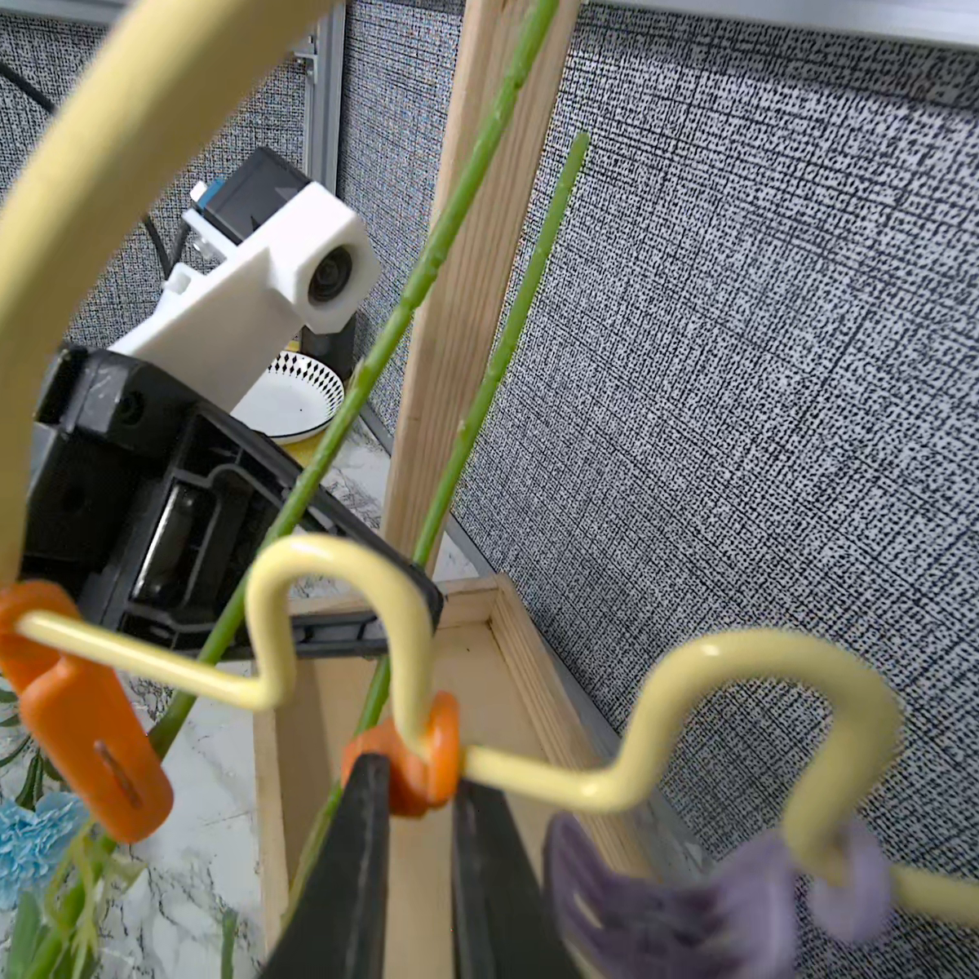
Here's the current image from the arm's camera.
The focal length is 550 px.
Does the left half of the photo contain less or more of the blue flower @ (x=8, y=844) than the right half?
more
A cursor meant for the orange clip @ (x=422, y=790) was placed on the blue flower @ (x=8, y=844) by mistake. Which direction, as seen in this photo, corrects it: right or left?
right
Subtracting the camera distance of the orange clip from that of the blue flower @ (x=8, y=844), is the result positive or negative?
positive
In the OpenGL convention, where the camera looks down the negative z axis, which object has the more negative z value, the blue flower @ (x=8, y=844) or the orange clip?
the blue flower
